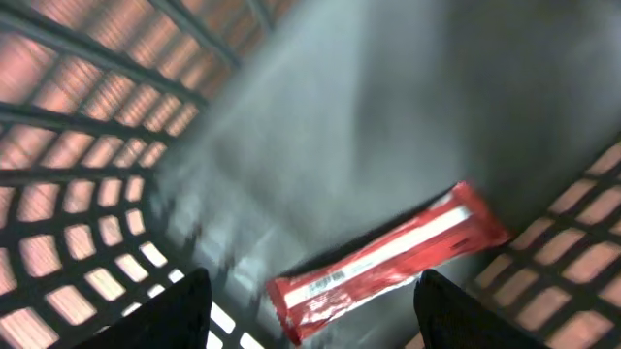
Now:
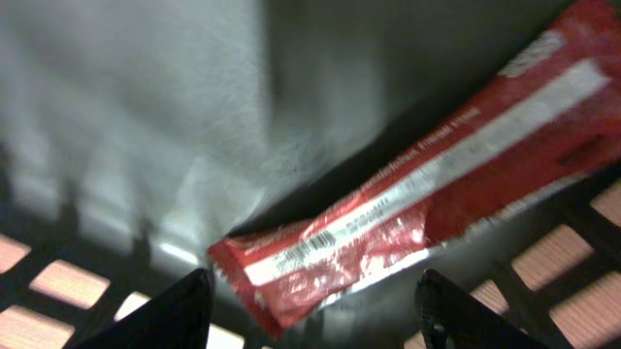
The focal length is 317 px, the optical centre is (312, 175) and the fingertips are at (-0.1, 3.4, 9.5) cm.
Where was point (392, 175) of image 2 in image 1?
[377, 244]
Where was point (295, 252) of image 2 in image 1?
[322, 281]
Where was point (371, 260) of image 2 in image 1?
[363, 289]
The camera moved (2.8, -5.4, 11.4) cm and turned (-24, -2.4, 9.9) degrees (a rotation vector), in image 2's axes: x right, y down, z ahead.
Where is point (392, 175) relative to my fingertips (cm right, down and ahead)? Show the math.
Same point in image 1: (377, 244)
Lens distortion: small
Without the rotation = (377, 244) rotated by (24, 2.4, -9.9) degrees = (391, 96)
Disparity in y = 96 − 175 = -79 px
Pixels from centre = 96 − 175 = -79 px
Depth = (focal length × move down − pixels from centre × move ahead) ÷ disparity = (317 × (-5.4) − (-79) × 11.4) ÷ (-79) = (-1711.8 − (-900.6)) ÷ (-79) = -811.2 ÷ (-79) = 10.3 cm
Right of the camera = (x − centre x) × depth ÷ focal length = (392 − 312) × 10.3 ÷ 317 = 2.6 cm
Down from the camera = (y − centre y) × depth ÷ focal length = (175 − 175) × 10.3 ÷ 317 = 0.0 cm
Offset = (right, down, depth) − fingertips = (2.6, 0.0, 10.3) − (-0.1, 3.4, 9.5) = (2.7, -3.4, 0.8) cm
Between the fingers? no
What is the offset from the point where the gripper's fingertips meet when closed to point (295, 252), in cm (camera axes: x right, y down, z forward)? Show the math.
Same point in image 1: (322, 281)
Lens distortion: small
Without the rotation = (322, 281) rotated by (24, 2.4, -9.9) degrees = (341, 141)
Disparity in y = 141 − 252 = -111 px
Pixels from centre = 141 − 175 = -34 px
Depth = (focal length × move down − pixels from centre × move ahead) ÷ disparity = (317 × (-5.4) − (-34) × 11.4) ÷ (-111) = (-1711.8 − (-387.6)) ÷ (-111) = -1324.2 ÷ (-111) = 11.9 cm
Right of the camera = (x − centre x) × depth ÷ focal length = (295 − 312) × 11.9 ÷ 317 = -0.6 cm
Down from the camera = (y − centre y) × depth ÷ focal length = (252 − 175) × 11.9 ÷ 317 = 2.9 cm
Offset = (right, down, depth) − fingertips = (-0.6, 2.9, 11.9) − (-0.1, 3.4, 9.5) = (-0.5, -0.5, 2.4) cm
Between the fingers? no
